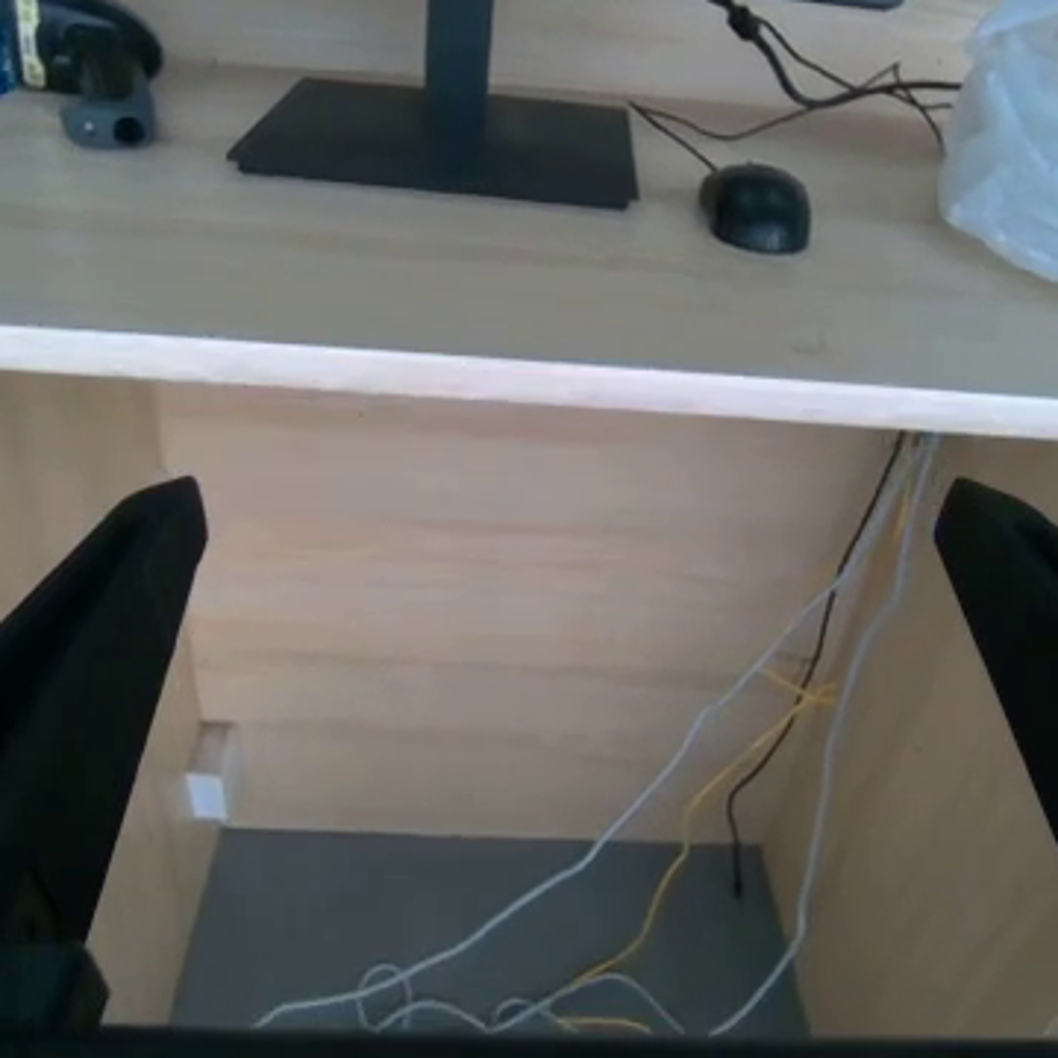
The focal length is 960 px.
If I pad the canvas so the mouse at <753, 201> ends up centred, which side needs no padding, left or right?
left

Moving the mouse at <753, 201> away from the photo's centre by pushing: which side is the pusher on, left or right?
left

